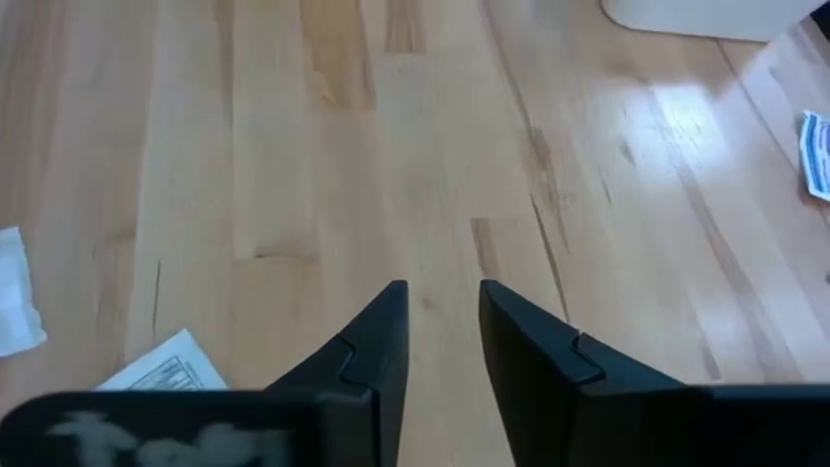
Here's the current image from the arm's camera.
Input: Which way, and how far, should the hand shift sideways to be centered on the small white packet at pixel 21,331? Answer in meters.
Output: Left by 0.181 m.
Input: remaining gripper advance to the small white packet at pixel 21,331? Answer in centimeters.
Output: About 6.0 cm.
